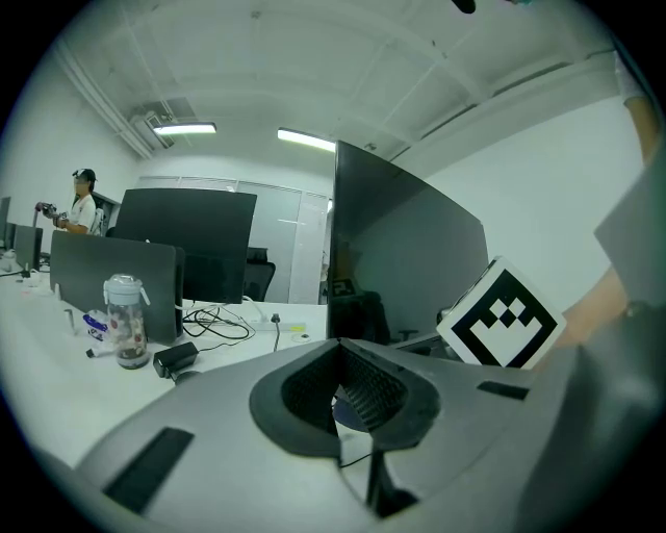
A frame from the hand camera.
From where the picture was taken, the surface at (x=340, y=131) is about 8.3 ft away.
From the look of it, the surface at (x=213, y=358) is 0.9 ft from the camera.
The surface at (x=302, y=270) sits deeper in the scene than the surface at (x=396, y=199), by 7.9 ft.
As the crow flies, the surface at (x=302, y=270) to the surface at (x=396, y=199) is 8.2 ft.
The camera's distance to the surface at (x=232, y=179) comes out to 7.4 ft.
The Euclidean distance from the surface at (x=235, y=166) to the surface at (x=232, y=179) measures 0.9 ft.
